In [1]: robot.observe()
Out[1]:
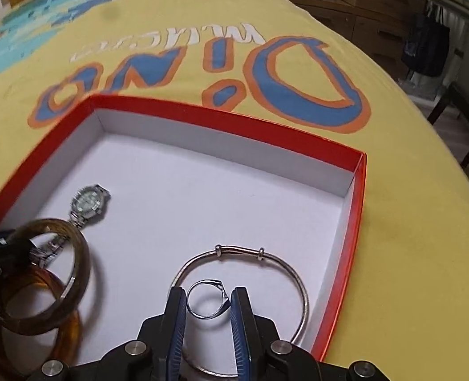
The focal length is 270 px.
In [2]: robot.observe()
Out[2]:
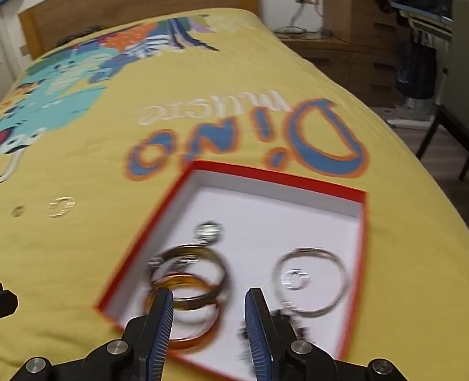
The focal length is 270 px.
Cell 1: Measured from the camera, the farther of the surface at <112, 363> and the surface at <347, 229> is the surface at <347, 229>.
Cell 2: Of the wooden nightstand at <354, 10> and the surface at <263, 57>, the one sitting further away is the wooden nightstand at <354, 10>.
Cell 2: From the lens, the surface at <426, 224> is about 27.5 cm away.
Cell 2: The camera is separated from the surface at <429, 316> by 19.2 cm.
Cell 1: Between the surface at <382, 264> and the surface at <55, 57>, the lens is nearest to the surface at <382, 264>.
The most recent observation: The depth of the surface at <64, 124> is 53.9 cm.
